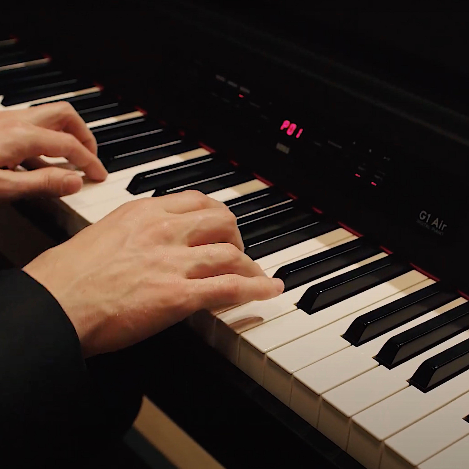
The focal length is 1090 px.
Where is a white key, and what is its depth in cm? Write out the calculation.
Location: (306, 324)
Edge pixels: (239, 357), (412, 275)
Size in the image = √((412 - 239)² + (357 - 275)²) = 191 px
Physical size ≈ 12.5 cm
Depth = focal length · physical size / size in the image = 1090 · 12.5 / 191 = 71.3 cm
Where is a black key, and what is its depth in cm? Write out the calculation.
Location: (397, 313)
Edge pixels: (344, 337), (455, 291)
Size in the image = √((455 - 344)² + (337 - 291)²) = 120 px
Physical size ≈ 8.0 cm
Depth = focal length · physical size / size in the image = 1090 · 8.0 / 120 = 72.7 cm
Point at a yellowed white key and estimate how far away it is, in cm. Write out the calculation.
Location: (344, 368)
Edge pixels: (290, 404), (461, 298)
Size in the image = √((461 - 290)² + (404 - 298)²) = 201 px
Physical size ≈ 12.6 cm
Depth = focal length · physical size / size in the image = 1090 · 12.6 / 201 = 68.3 cm
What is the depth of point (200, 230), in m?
0.731
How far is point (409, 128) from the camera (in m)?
0.756
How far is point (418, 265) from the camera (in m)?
0.780
